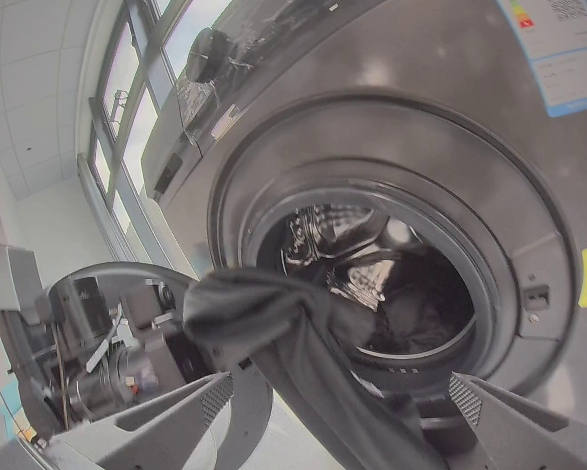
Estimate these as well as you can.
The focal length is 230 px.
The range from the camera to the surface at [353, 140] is 17.8 cm.
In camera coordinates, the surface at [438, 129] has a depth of 13.5 cm.
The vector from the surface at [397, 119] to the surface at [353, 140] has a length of 3.9 cm.
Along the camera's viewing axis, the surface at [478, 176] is 12.9 cm out.
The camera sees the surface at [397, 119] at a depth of 15.0 cm.
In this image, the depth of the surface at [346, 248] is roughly 57.4 cm.
